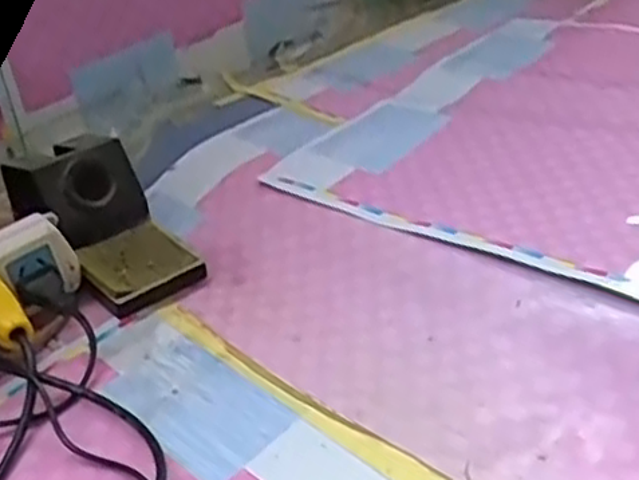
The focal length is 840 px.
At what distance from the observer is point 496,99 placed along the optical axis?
0.71 metres

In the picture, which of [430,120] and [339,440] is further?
[430,120]

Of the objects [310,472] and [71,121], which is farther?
[71,121]

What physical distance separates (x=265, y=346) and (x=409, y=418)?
0.11m

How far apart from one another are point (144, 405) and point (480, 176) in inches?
11.19

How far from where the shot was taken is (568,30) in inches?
32.96

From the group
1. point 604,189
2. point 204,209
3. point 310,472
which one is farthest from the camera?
point 204,209

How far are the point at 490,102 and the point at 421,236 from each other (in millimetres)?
205

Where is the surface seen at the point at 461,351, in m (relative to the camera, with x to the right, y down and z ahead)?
(0.082, 0.065, 0.486)

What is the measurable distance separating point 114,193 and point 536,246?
28.6 cm

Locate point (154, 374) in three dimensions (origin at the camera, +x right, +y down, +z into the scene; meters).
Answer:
(-0.097, 0.079, 0.495)

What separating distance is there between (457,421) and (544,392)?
2.01 inches

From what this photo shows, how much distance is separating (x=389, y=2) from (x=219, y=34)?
21.6 centimetres

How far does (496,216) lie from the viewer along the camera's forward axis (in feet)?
1.83

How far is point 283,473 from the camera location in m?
0.42

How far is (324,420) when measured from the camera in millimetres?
451

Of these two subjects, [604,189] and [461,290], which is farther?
[604,189]

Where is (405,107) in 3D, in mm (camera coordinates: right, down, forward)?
(72, -111, 708)

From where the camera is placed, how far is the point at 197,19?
78.1 cm

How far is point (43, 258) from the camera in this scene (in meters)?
0.54

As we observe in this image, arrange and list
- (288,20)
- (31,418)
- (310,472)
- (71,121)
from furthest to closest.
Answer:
(288,20) > (71,121) > (31,418) > (310,472)

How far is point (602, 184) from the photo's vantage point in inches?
22.71

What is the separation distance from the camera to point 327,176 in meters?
0.62
